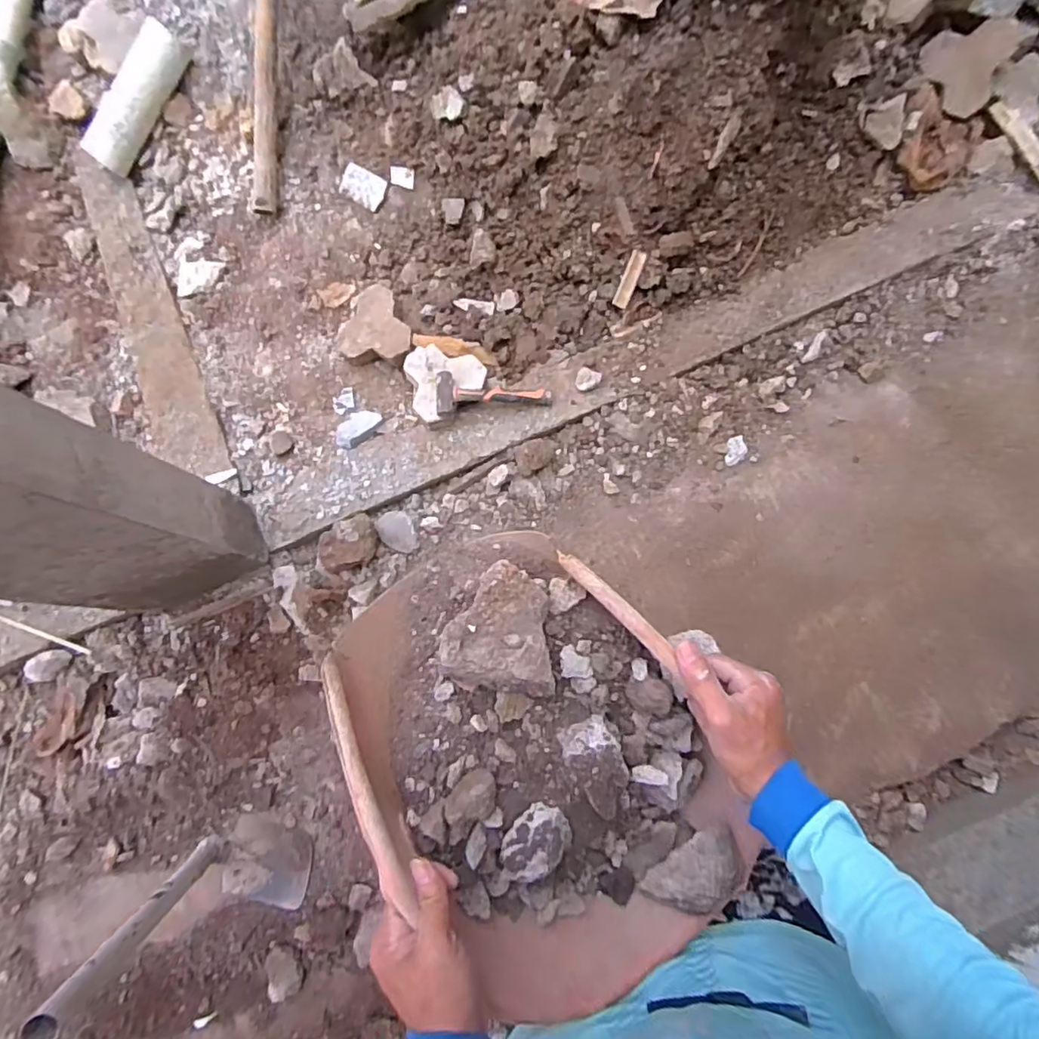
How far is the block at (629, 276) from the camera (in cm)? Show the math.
Edges: (640, 250), (617, 309)
Actual size across the line of sight: about 15.8 cm
Size in pixels = sqrt((640 - 617)^2 + (309 - 250)^2) = 63 px
Focal length: about 590 px
Distance from the camera = focal length * actual size / size in pixels = 590 * 15.8 / 63 = 148.0 cm
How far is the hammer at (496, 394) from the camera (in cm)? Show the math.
Edges: (436, 392), (549, 393)
Actual size across the line of sight: about 27.3 cm
Size in pixels = sqrt((549 - 436)^2 + (393 - 392)^2) = 113 px
Distance from the camera = focal length * actual size / size in pixels = 590 * 27.3 / 113 = 142.5 cm
